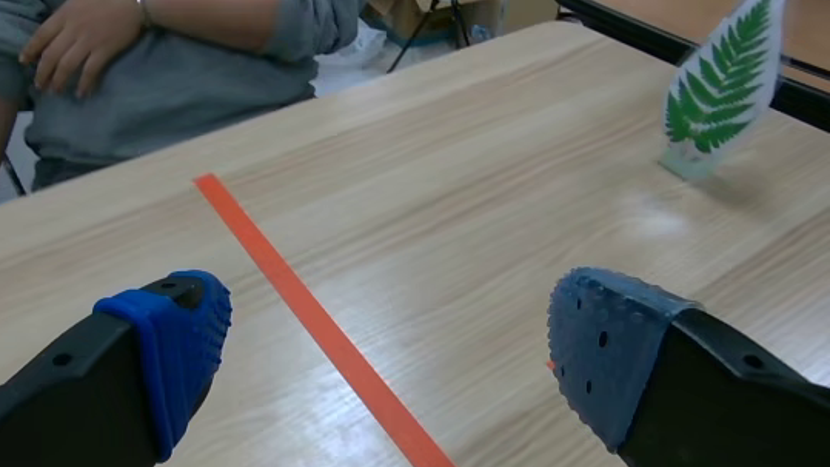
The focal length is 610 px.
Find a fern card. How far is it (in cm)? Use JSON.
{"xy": [726, 77], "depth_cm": 49.2}
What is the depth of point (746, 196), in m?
0.521
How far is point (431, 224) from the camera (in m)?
0.501
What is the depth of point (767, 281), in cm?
44.9
